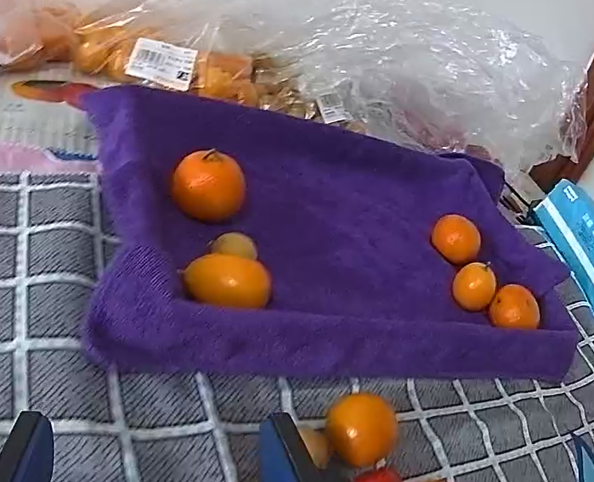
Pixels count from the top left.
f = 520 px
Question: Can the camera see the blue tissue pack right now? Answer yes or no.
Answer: Yes

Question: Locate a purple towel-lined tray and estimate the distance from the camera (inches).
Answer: (x=334, y=335), 9.6in

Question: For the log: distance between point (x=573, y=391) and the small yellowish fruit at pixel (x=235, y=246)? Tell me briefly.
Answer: The distance separating point (x=573, y=391) and the small yellowish fruit at pixel (x=235, y=246) is roughly 11.4in.

